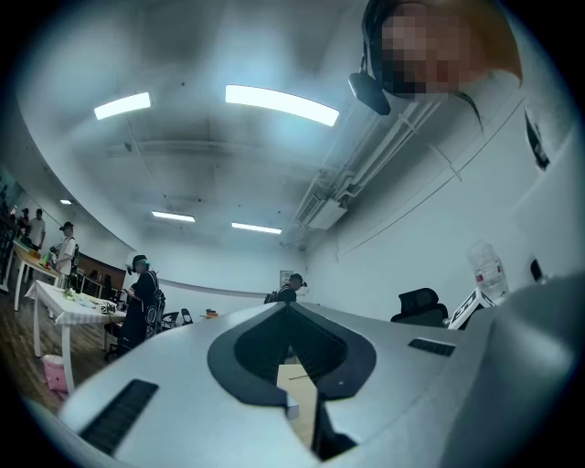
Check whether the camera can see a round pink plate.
no
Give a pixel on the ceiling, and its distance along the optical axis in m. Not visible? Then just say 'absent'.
(184, 154), 2.0m
